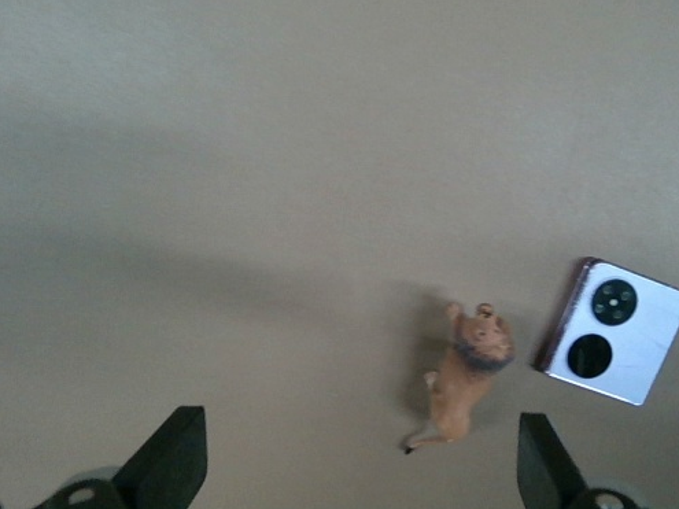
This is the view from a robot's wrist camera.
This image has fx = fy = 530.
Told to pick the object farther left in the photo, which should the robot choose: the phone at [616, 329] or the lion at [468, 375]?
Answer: The lion.
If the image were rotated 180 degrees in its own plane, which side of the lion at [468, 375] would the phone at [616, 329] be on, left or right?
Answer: Left.
